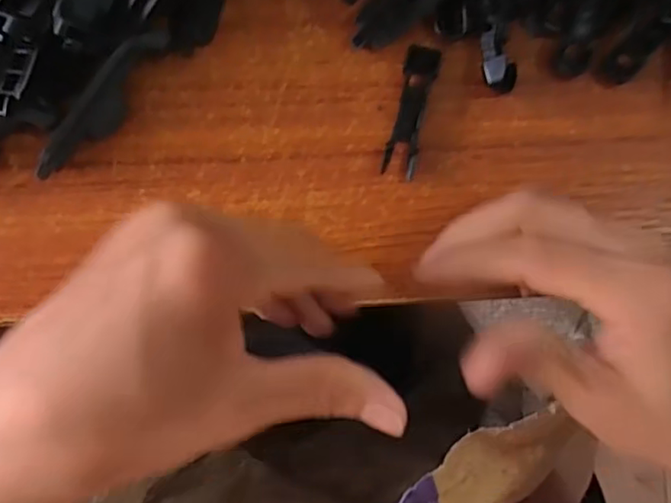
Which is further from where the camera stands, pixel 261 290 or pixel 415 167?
pixel 415 167

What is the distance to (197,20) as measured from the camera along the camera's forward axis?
0.26 meters

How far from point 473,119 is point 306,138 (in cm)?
7.2

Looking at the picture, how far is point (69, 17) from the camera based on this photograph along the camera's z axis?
233mm

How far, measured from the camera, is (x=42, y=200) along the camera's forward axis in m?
0.26

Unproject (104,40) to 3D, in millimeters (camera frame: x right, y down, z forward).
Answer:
(-91, -83, 242)

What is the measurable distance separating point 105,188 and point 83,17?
0.07m

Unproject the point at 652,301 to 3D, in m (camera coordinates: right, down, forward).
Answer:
(0.095, 0.015, 0.178)

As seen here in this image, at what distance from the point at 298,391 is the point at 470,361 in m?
0.05

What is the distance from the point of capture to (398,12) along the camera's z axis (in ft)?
0.82

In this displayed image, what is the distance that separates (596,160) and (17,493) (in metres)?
0.24

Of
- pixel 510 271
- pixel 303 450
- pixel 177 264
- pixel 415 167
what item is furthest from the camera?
pixel 303 450

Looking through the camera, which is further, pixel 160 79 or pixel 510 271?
pixel 160 79

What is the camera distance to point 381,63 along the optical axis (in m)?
0.26

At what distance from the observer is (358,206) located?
0.843ft

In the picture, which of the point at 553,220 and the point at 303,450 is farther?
the point at 303,450

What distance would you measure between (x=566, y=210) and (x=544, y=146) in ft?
0.22

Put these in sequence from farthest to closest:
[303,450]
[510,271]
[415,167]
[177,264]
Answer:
[303,450] → [415,167] → [510,271] → [177,264]

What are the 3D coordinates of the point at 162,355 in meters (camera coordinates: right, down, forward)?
(-0.043, 0.026, 0.152)

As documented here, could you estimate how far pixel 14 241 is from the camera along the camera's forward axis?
0.835ft

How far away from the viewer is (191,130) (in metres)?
0.26

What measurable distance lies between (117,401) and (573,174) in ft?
0.66

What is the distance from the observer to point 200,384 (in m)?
0.16
